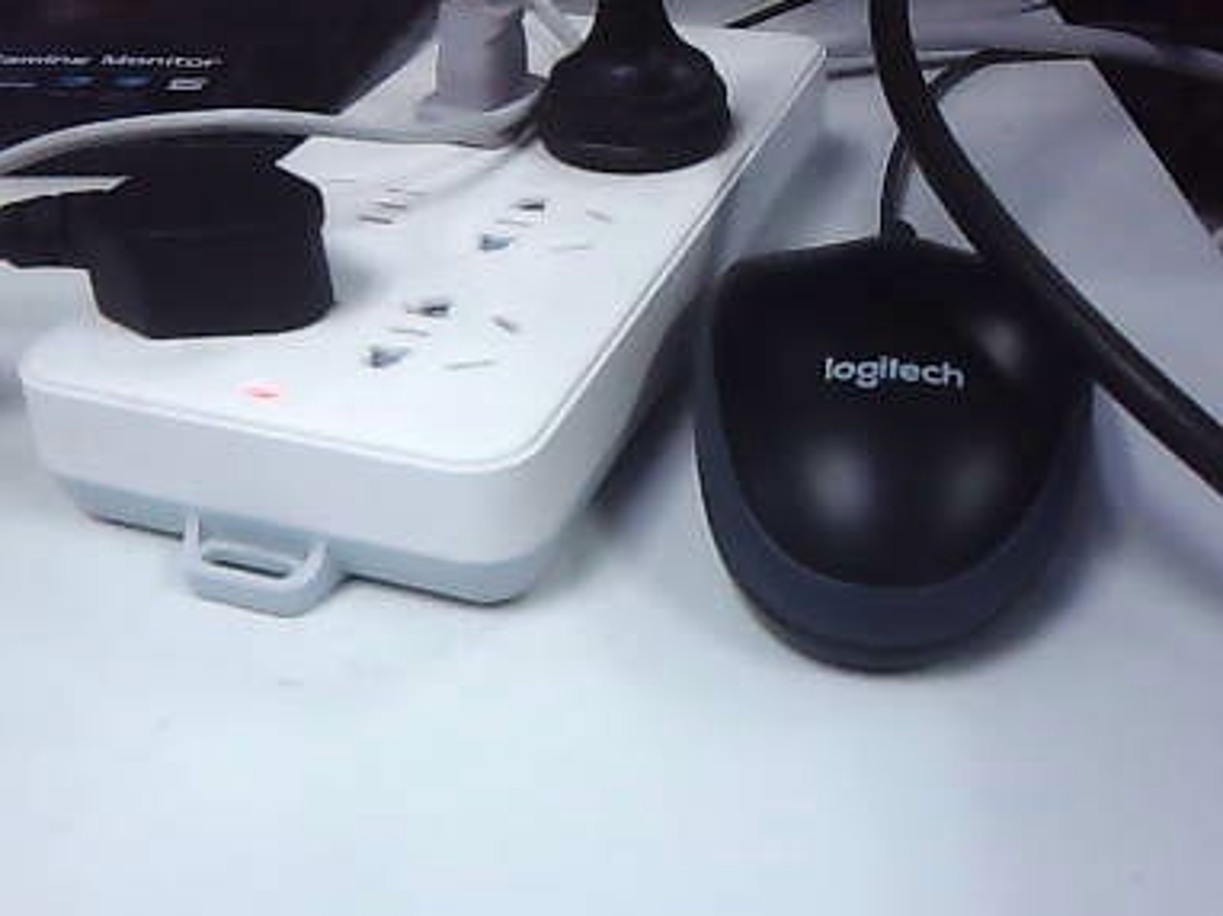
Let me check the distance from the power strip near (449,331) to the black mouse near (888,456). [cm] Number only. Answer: 7.4
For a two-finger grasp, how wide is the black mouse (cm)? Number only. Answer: 5.5
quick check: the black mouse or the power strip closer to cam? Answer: black mouse
